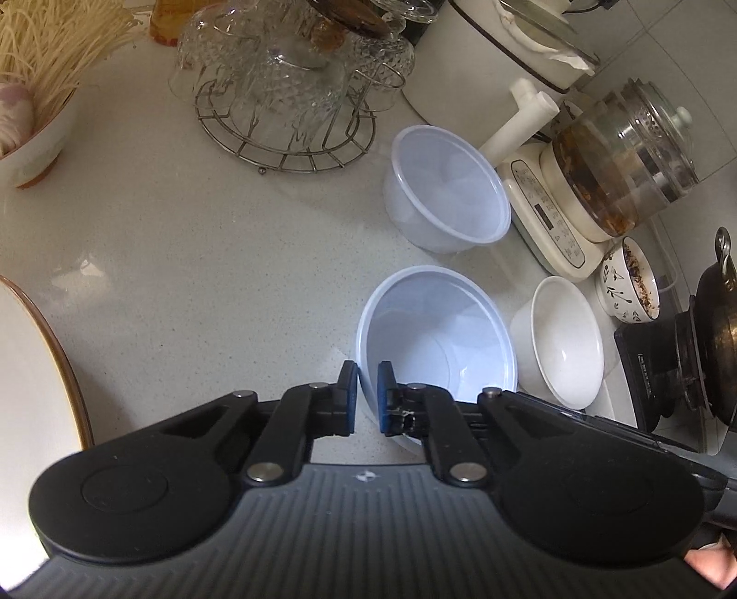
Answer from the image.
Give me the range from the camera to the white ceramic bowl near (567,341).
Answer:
0.307 metres
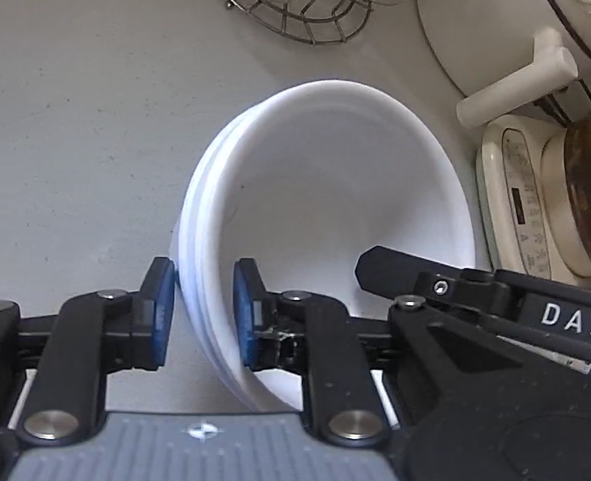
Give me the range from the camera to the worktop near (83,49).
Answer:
0.259 metres
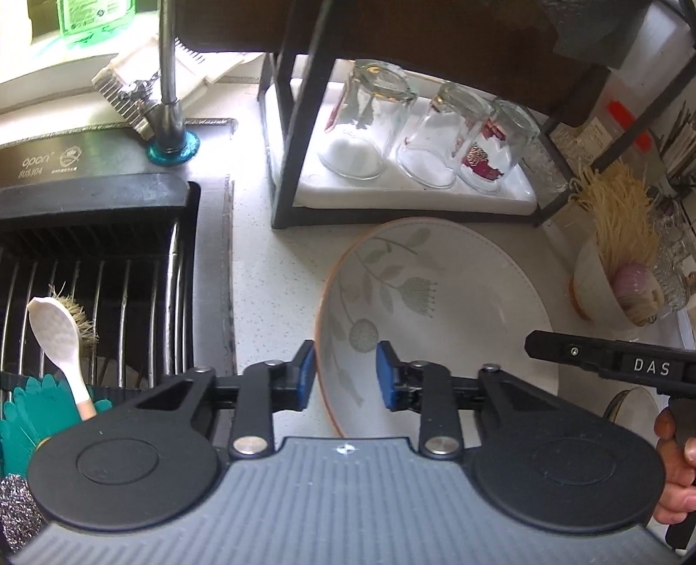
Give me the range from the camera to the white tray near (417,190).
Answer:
0.254 metres
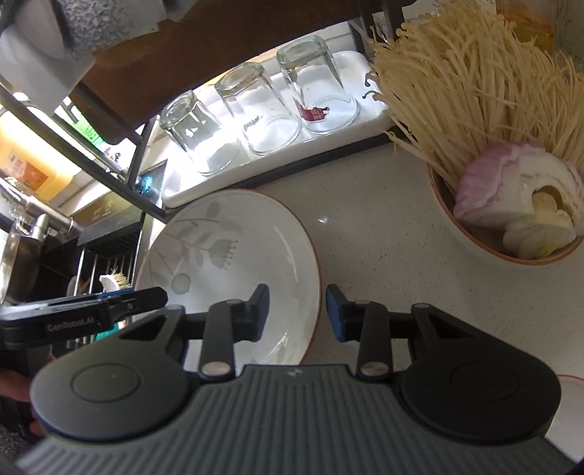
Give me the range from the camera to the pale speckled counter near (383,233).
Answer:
0.204 metres
